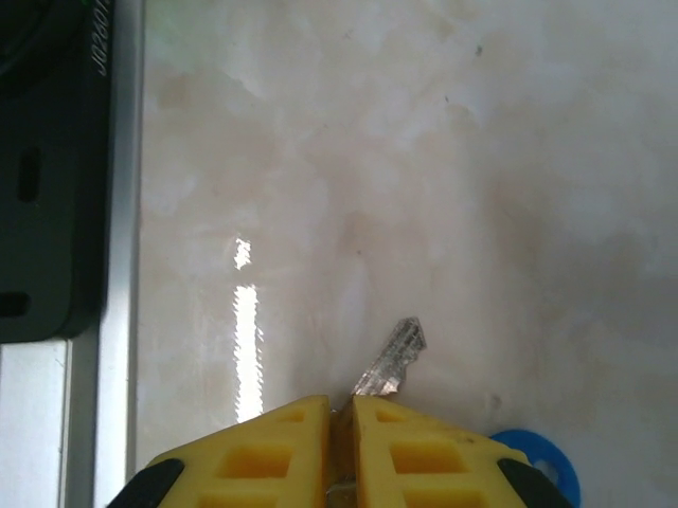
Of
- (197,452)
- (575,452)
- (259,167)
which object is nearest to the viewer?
(197,452)

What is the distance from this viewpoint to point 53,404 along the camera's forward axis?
108 millimetres

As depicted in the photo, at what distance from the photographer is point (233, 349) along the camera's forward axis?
0.104 metres

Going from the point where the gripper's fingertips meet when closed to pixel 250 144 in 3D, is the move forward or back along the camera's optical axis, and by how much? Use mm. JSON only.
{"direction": "forward", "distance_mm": 20}

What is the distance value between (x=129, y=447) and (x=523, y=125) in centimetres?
12.8

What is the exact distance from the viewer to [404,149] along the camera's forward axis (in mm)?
107

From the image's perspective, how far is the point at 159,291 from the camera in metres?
0.109

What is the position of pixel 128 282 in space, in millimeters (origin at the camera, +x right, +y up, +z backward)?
(-57, -6, -111)

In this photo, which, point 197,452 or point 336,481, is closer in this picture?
point 197,452

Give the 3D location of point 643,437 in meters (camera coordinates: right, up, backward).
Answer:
(0.066, -0.039, -0.090)

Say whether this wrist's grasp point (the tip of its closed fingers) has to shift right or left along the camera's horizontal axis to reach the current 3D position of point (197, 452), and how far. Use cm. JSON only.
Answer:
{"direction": "left", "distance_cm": 2.4}

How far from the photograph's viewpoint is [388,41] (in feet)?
0.370

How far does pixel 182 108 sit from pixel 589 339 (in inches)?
4.75

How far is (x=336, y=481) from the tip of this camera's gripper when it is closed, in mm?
16

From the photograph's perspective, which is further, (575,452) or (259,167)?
(259,167)

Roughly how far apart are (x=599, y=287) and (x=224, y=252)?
0.092m

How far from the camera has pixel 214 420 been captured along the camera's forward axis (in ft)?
0.334

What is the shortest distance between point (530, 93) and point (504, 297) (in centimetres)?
5.3

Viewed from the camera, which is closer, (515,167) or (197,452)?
(197,452)

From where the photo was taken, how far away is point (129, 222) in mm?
114

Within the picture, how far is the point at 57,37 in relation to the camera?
112 millimetres

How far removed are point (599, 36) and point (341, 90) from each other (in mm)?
67

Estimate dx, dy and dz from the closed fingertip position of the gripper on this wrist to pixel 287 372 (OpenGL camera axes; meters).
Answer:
(-0.013, 0.008, -0.008)

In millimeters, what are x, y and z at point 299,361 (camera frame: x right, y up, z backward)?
(-10, -25, -102)

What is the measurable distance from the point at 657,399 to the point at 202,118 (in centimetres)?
13.1

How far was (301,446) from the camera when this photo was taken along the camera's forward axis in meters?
0.068

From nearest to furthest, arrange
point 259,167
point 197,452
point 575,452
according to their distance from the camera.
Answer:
point 197,452 → point 575,452 → point 259,167
